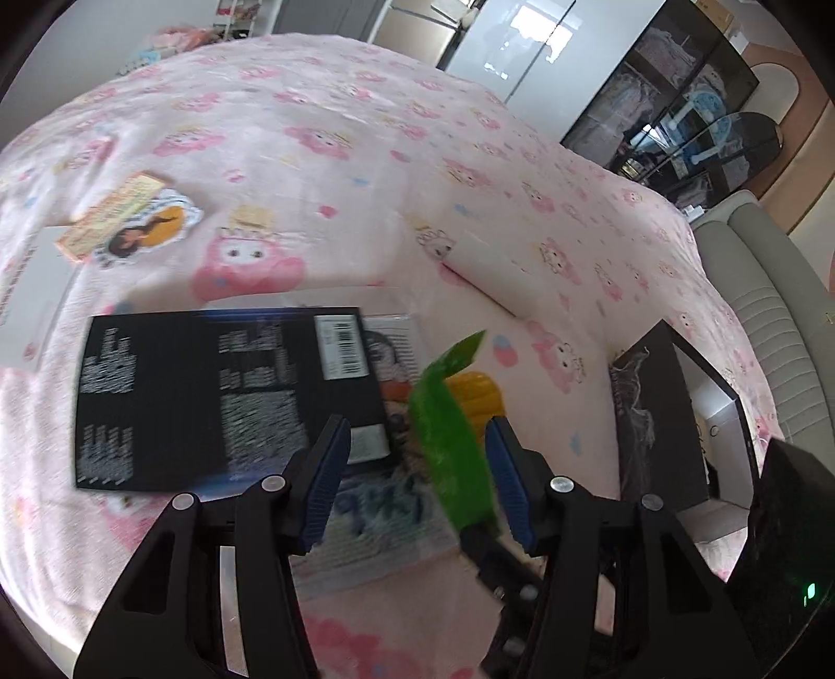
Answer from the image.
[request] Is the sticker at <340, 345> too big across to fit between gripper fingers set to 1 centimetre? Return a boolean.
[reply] True
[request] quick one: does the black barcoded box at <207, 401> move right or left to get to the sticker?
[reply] right
